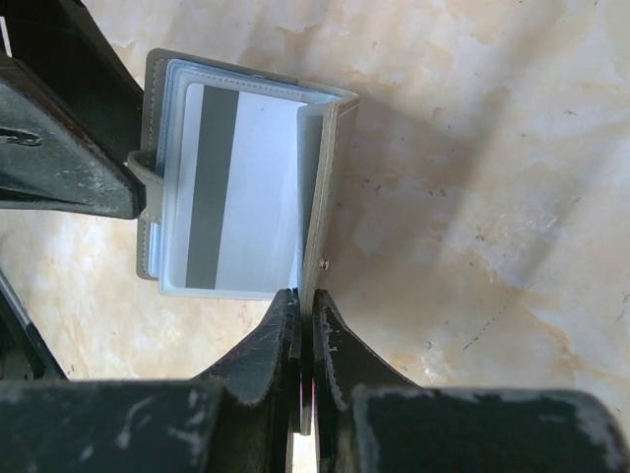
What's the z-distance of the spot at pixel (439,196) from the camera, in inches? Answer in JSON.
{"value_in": 6.5}
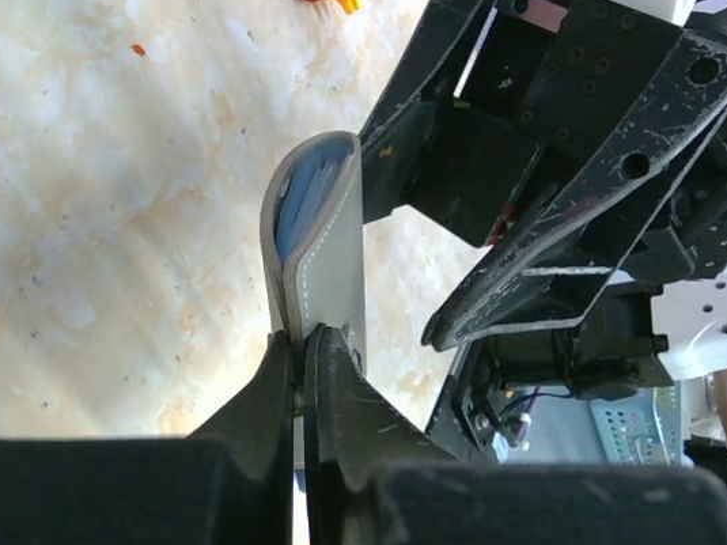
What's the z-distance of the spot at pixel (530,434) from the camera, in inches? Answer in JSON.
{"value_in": 25.3}
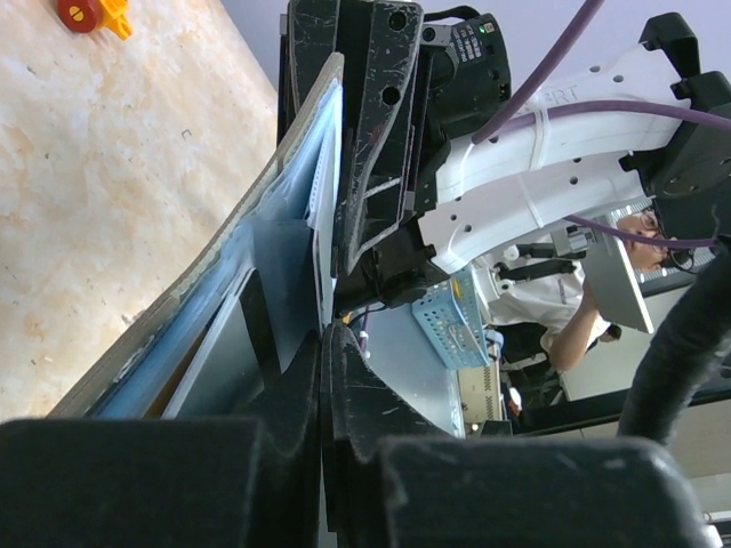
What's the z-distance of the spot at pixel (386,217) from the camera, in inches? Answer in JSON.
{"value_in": 9.6}
